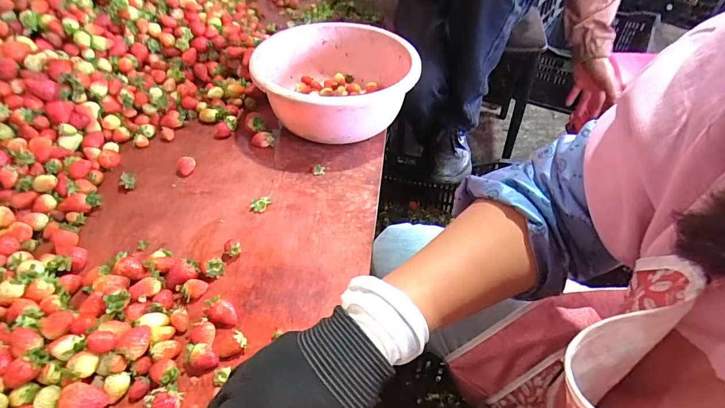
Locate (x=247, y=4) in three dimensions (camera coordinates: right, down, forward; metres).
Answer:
(-0.305, -0.528, 1.062)

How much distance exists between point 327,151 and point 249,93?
0.647ft

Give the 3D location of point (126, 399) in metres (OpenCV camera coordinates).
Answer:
(-0.215, 0.177, 0.366)

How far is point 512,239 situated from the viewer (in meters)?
0.305

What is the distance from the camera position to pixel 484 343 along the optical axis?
43.5cm

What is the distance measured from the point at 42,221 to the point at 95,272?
123mm

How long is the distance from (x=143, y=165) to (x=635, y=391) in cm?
64.2

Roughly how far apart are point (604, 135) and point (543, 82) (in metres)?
1.337

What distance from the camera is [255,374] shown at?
237 mm

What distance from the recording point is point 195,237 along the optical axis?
514 mm

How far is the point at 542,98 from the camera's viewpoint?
1500 millimetres

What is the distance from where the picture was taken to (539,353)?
41.7 centimetres

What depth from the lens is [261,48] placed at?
640 millimetres

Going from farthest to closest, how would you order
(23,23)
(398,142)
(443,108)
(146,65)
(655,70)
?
1. (398,142)
2. (443,108)
3. (146,65)
4. (23,23)
5. (655,70)

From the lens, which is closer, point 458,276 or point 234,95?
point 458,276

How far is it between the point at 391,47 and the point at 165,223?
0.466 m

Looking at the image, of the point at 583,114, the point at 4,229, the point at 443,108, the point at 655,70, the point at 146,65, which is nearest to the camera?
the point at 655,70

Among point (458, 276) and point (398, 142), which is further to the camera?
point (398, 142)

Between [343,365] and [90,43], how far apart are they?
68.5cm

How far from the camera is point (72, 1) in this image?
2.112 feet

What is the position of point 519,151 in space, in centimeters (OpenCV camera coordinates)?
(52.3, -17.6, 134.3)

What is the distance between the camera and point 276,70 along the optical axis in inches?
27.69

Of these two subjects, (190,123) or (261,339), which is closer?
(261,339)
